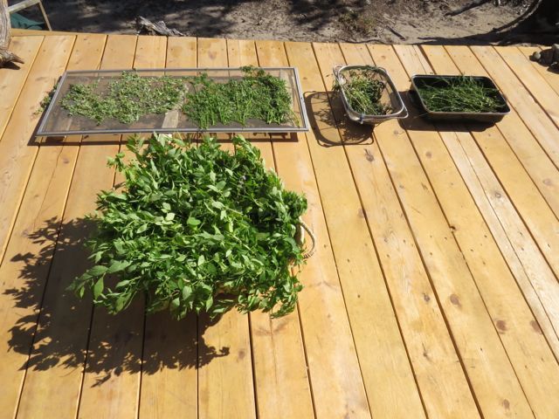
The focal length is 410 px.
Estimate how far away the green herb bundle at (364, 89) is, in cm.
230.1
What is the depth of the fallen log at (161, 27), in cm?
327.7
